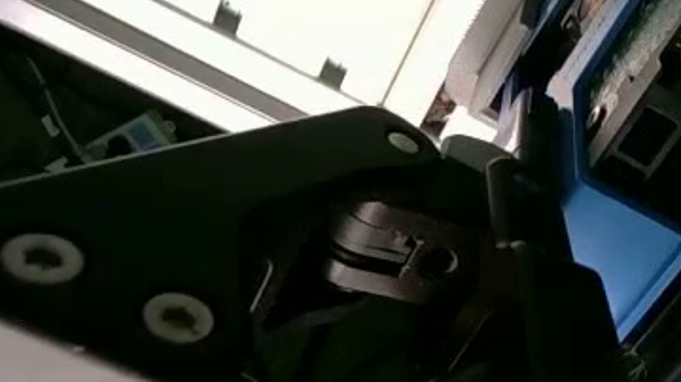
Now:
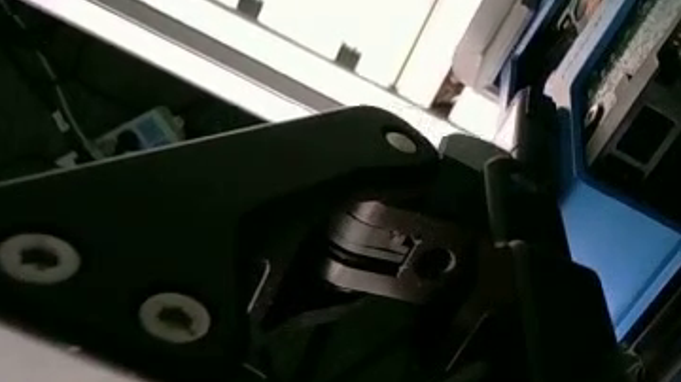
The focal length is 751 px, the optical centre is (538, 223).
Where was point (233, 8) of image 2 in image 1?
[210, 23]
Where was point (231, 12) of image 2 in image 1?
[208, 27]
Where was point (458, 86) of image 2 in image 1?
[450, 104]
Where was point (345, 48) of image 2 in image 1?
[329, 64]
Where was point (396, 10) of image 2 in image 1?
[383, 25]
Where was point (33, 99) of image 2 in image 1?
[21, 103]
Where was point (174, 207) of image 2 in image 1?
on the gripper
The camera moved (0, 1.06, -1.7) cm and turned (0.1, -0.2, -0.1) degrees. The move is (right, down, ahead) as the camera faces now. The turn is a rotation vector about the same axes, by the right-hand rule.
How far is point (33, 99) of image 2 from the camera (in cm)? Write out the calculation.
Same point in image 1: (21, 103)
Lens distortion: too large to triangulate
Depth by eye ~ 118.2 cm
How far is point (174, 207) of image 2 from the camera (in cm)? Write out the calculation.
Same point in image 1: it moves with the camera, so can't triangulate
Depth by eye ~ 8.0 cm
